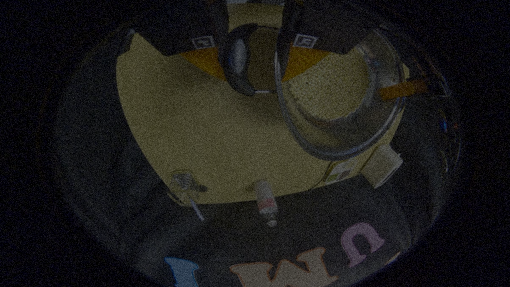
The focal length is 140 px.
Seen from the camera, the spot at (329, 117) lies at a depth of 209 mm.
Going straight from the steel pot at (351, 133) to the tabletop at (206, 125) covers 315 mm.
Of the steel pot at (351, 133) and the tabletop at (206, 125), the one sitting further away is the tabletop.
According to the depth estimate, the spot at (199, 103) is 278 mm from the camera.
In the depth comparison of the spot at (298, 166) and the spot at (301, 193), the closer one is the spot at (298, 166).
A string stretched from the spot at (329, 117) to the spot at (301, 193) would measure 532 mm.
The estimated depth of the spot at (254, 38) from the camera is 194 mm.
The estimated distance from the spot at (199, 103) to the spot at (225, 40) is 242 mm.
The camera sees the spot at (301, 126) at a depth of 168 mm.
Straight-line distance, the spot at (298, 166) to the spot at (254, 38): 461 mm.
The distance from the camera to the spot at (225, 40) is 62 mm.
